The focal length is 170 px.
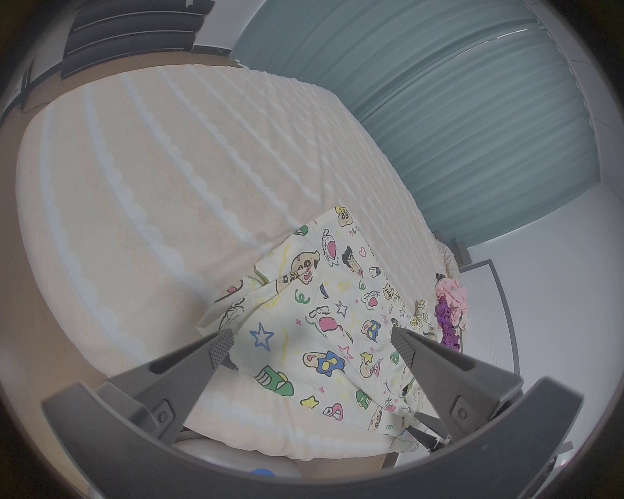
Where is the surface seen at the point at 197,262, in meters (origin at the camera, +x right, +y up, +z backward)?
(-0.108, -0.012, -0.142)

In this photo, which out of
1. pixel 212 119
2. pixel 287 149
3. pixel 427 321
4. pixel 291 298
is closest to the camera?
pixel 291 298

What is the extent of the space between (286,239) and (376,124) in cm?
149.5

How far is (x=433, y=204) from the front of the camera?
1.387 metres

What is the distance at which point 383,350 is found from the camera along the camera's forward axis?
26.5 centimetres

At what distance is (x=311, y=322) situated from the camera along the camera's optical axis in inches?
7.40

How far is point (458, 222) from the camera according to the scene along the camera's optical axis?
4.592 feet

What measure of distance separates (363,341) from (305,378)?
13.3 centimetres

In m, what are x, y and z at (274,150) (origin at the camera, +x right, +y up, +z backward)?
(-0.067, 0.179, -0.275)

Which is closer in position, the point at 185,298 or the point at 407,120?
the point at 185,298

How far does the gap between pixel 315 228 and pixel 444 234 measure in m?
1.982

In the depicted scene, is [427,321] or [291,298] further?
[427,321]

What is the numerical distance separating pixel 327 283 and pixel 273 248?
9.7cm

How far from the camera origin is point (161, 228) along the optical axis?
0.126 m

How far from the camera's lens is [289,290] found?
186mm

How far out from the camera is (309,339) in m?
0.176

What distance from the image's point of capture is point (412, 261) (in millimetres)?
583

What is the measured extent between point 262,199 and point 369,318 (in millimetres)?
266

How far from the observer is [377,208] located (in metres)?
0.509

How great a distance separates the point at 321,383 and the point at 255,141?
37.0 cm

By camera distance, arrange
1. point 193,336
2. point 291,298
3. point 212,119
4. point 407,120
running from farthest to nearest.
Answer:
1. point 407,120
2. point 212,119
3. point 291,298
4. point 193,336

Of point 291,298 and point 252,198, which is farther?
point 252,198

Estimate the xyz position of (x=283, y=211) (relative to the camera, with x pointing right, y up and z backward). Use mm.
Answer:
(-40, 55, -239)
